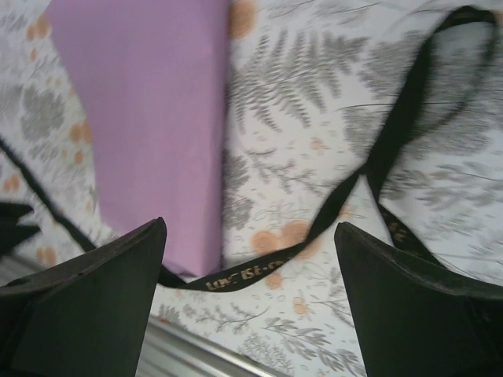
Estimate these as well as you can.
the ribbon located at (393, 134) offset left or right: 4.6 in to the right
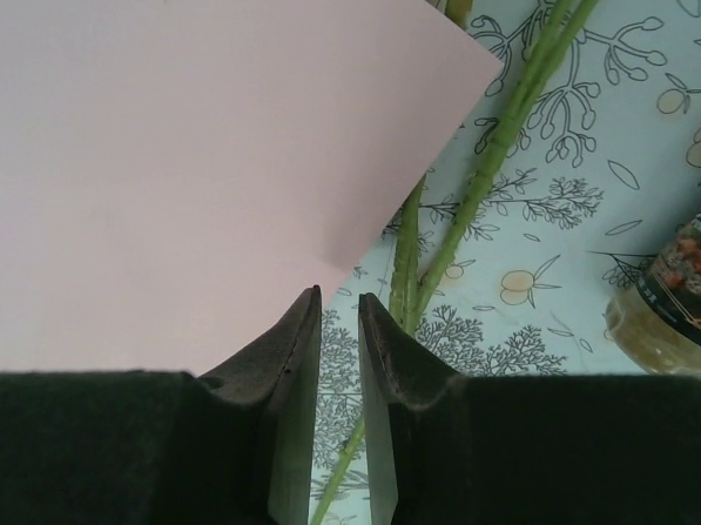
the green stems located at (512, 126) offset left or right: 2.0 in to the right
